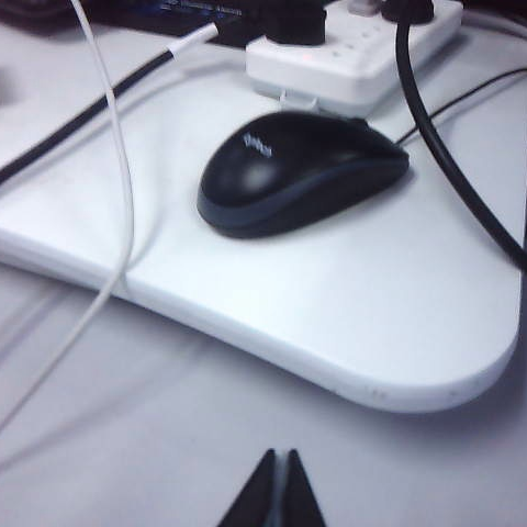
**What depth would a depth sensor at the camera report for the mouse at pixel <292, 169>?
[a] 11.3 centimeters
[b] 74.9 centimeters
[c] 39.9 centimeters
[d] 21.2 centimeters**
d

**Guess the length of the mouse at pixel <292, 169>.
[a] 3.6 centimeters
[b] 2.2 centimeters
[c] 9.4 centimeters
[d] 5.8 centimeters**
c

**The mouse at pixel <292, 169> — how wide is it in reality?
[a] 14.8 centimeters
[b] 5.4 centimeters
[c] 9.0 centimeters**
b

